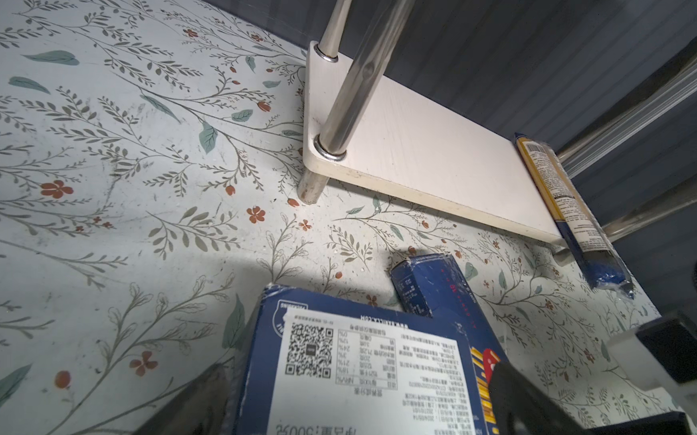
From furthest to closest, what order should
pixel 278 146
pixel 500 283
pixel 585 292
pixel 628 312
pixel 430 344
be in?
pixel 628 312 > pixel 585 292 > pixel 500 283 > pixel 278 146 > pixel 430 344

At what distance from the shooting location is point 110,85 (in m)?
0.253

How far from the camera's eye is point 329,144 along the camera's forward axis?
8.86 inches

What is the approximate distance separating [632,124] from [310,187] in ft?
2.911

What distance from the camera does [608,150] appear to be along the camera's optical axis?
0.715 m

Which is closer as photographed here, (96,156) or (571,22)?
(96,156)

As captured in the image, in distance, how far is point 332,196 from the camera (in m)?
0.299

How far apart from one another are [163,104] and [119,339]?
0.667 ft

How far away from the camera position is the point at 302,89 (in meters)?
0.387

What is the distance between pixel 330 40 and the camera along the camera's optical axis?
31.2 cm

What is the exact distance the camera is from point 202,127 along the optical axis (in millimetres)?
272

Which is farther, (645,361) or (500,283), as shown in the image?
(500,283)

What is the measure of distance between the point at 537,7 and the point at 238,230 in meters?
0.619

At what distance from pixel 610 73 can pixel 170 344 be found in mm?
898

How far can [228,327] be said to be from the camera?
0.187 m

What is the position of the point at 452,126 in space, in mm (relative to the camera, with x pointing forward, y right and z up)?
(393, 153, 124)

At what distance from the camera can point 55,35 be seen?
0.255 meters

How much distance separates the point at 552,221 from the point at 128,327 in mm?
474

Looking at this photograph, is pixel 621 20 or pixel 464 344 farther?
pixel 621 20

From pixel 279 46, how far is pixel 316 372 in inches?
17.38

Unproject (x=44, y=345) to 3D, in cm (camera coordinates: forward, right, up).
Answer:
(14.7, -16.1, -6.4)

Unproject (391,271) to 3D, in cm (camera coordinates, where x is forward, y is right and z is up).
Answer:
(27.2, 4.4, -5.2)

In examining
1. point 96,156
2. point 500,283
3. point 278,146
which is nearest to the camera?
point 96,156
